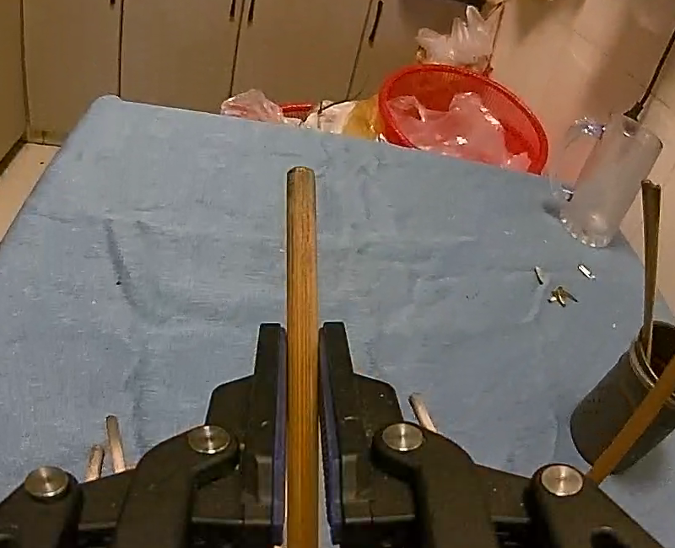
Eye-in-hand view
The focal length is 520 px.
The camera is separated from the point at [99, 453] by 28.0 centimeters.
The distance from the camera to the point at [386, 94] comes out to 86.8 centimeters.
The depth of the point at [97, 44] is 134.7 centimeters.
The point at [607, 439] appears at a camera distance of 34.6 centimeters.
From where the picture was taken, the point at [63, 413] is about 29.0 centimeters away.
